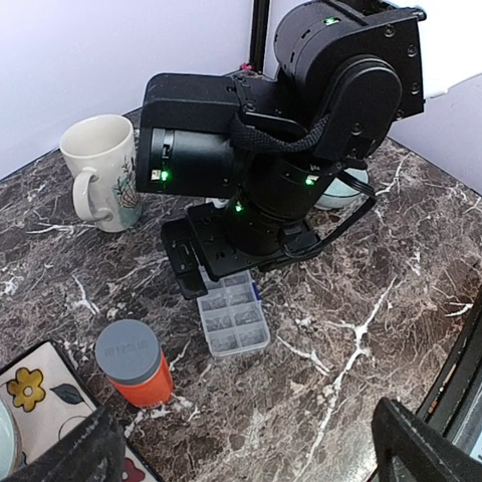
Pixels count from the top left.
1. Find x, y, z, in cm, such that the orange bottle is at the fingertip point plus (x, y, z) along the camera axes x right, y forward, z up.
(-8.4, 14.7, -3.6)
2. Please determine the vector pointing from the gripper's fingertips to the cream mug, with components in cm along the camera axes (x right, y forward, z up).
(-15.8, 27.4, 13.5)
